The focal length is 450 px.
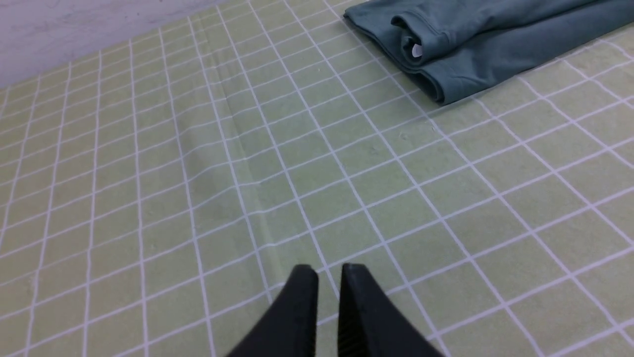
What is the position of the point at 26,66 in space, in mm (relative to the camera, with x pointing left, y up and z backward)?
(444, 179, -681)

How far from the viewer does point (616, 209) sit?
0.316 metres

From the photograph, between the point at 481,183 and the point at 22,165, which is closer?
the point at 481,183

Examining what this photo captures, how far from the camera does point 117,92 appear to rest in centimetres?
59.3

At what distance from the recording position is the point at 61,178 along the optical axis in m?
0.488

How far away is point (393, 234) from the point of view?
0.343 m

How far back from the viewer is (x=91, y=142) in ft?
1.721

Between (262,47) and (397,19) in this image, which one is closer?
(397,19)

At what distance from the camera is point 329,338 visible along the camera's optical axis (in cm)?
29.8

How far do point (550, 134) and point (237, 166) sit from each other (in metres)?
0.280

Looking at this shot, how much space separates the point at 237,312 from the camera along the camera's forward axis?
32.8 centimetres

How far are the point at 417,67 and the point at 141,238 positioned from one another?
309 mm

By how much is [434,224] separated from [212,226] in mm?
187

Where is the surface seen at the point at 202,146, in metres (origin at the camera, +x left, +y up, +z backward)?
(0.121, 0.040, -0.468)

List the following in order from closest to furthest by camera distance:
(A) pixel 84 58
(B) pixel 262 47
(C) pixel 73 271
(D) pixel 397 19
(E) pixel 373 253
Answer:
1. (E) pixel 373 253
2. (C) pixel 73 271
3. (D) pixel 397 19
4. (B) pixel 262 47
5. (A) pixel 84 58

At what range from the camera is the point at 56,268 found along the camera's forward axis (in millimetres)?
399

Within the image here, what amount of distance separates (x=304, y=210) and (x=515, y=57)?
0.256 m

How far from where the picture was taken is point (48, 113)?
594 millimetres

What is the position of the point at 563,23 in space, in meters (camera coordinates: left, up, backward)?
(-0.242, 0.159, -0.445)

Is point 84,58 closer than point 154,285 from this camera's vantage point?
No

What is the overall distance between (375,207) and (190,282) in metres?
0.160

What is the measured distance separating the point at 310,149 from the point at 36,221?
0.283 meters

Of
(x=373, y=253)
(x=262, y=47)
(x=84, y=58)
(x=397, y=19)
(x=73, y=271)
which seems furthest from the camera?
(x=84, y=58)
